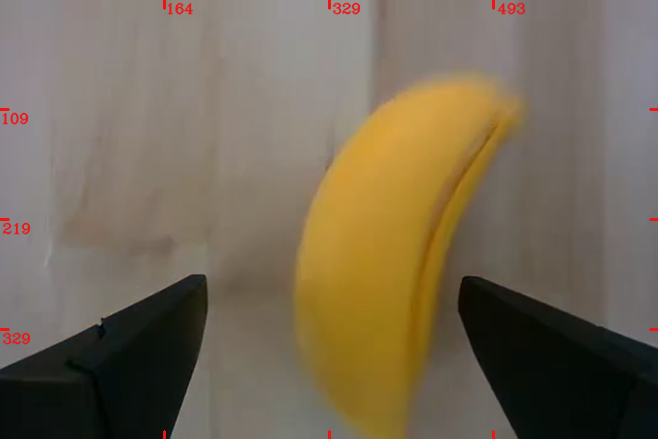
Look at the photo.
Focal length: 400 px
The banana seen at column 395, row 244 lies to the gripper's right.
